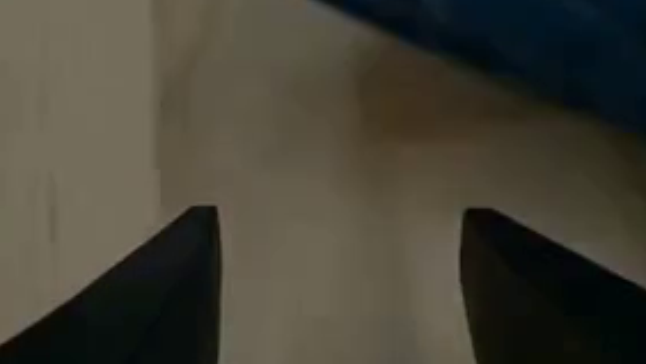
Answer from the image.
Find the depth of the spot at x=58, y=330. No need to be exact. -> That's 67 mm.
Give the depth of the spot at x=379, y=44 relative to the camera. No need to be exact. -> About 165 mm.
Find the distance between the spot at x=505, y=152 and the camera. No need to be exact. -> Its depth is about 153 mm.
Less than 71 mm between the lens and the spot at x=292, y=291? -> Nope.
i need the depth for the spot at x=30, y=14
No need to be exact. -> The spot at x=30, y=14 sits about 185 mm away.
I want to know how far the spot at x=292, y=291 is from the spot at x=30, y=14. No need to be exact. -> Best guess: 101 mm.
In this image, is the spot at x=124, y=159 over 110 mm away from the camera? -> Yep.
